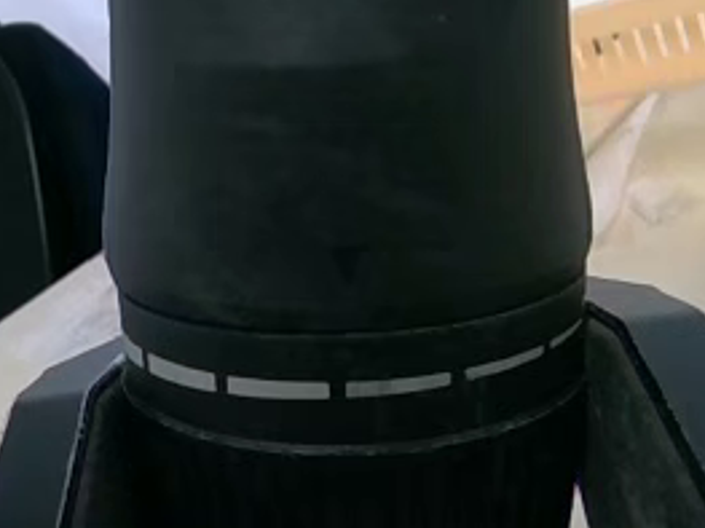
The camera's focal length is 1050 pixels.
In this image, the depth of pixel (221, 210) is roughly 7.0 cm.
Comparing how far pixel (71, 333) and pixel (692, 416) are from the camera, the farther is pixel (71, 333).
The photo places pixel (499, 9) at a depth of 6.9 cm.
Relative to the camera, pixel (231, 304) sits at a depth of 7.1 cm.
A straight line from pixel (231, 304) to pixel (499, 9) would be 2.6 cm long.
From the viewpoint of this photo, pixel (146, 95) is 7.3 cm away.
